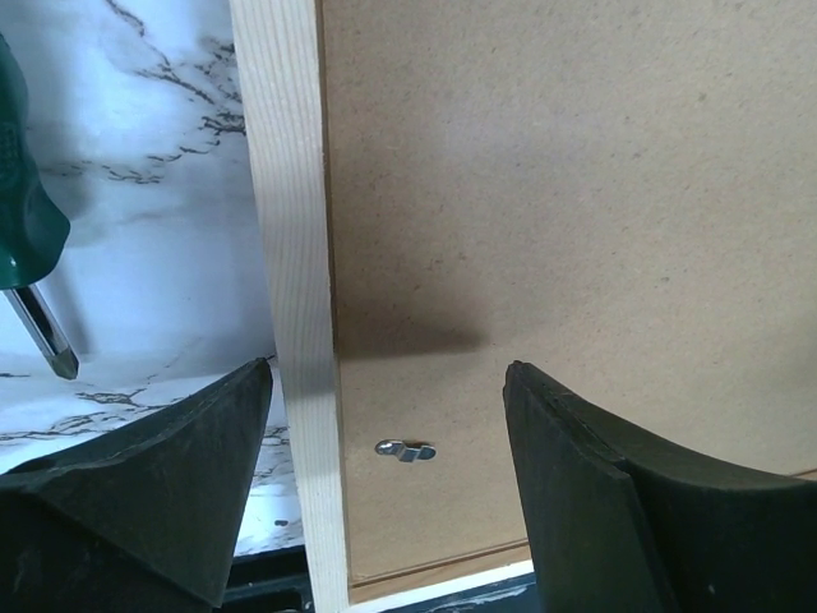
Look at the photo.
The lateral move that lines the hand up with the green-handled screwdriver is 7cm to the left.
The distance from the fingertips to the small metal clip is 5cm.
